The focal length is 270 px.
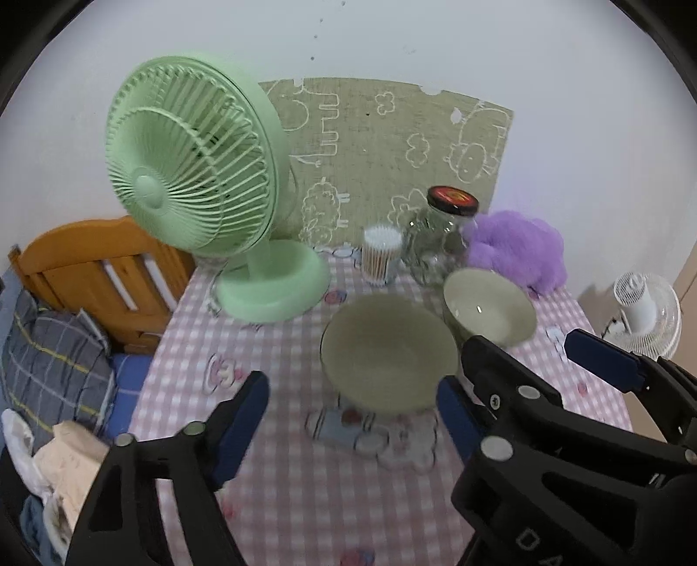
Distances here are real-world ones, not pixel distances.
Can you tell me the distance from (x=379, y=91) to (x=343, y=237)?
254 mm

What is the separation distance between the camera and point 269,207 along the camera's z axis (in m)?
0.196

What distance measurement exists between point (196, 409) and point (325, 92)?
430 mm

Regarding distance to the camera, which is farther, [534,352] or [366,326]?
[534,352]

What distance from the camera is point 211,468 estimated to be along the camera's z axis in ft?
0.199

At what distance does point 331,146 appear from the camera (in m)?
0.340

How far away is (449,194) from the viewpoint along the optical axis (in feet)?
1.040

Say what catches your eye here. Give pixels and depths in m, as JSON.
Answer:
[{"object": "cotton-swab cup", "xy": [382, 255], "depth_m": 0.355}, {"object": "green fan", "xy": [195, 192], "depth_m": 0.162}, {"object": "larger bowl", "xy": [387, 357], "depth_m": 0.276}, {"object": "smaller bowl", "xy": [490, 307], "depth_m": 0.321}]

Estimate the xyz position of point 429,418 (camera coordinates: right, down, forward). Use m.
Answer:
(0.083, 0.120, 0.257)

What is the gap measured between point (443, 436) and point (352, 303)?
169mm

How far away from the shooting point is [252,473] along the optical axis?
0.685 feet

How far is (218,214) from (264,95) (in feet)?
0.322

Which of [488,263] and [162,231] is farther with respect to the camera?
[488,263]

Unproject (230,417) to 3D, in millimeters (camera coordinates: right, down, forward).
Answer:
(-41, 38, 79)

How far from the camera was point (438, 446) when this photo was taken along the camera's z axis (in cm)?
23.5

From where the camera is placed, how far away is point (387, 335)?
0.277 m

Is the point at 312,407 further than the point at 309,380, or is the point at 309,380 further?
the point at 309,380

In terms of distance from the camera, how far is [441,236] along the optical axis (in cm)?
32.9
